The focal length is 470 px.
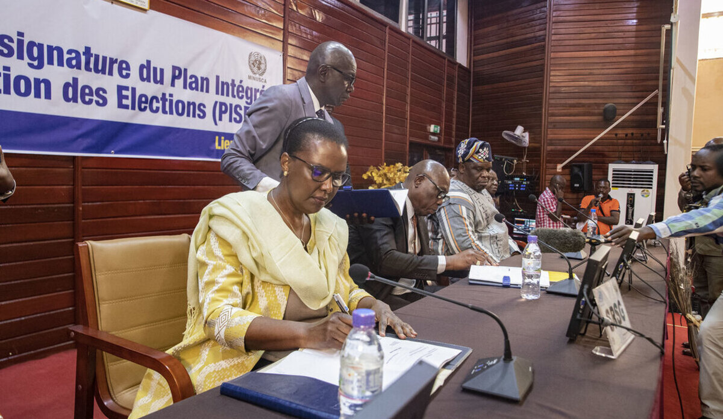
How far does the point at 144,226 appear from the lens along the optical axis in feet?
11.8

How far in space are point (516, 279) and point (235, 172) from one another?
4.37 feet

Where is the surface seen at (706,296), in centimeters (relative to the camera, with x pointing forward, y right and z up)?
(356, 261, -66)

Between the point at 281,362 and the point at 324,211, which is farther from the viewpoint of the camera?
the point at 324,211

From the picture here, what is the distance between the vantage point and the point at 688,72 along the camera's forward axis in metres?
5.83

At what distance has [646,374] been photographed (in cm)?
110

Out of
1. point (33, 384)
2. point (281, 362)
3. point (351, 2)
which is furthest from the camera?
point (351, 2)

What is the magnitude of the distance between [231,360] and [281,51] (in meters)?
3.91

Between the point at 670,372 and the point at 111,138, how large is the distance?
4.08 meters

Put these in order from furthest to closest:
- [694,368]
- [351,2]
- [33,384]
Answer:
[351,2] → [694,368] → [33,384]

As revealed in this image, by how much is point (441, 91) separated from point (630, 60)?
3.08m

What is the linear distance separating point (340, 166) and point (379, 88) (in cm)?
502

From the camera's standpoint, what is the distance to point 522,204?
815 centimetres

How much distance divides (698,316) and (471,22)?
6.99 meters

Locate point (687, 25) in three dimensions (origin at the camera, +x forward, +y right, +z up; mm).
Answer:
(5824, 4030, 2282)

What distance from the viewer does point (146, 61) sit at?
10.9 ft

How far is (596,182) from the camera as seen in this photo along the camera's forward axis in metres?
7.67

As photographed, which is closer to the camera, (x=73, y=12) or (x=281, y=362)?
(x=281, y=362)

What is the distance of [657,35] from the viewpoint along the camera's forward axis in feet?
24.6

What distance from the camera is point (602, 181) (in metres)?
6.95

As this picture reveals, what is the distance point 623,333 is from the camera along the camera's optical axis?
1324 mm

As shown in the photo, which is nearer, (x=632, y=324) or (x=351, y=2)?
(x=632, y=324)

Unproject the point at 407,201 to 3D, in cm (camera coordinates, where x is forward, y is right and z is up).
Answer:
(259, 25, 4)
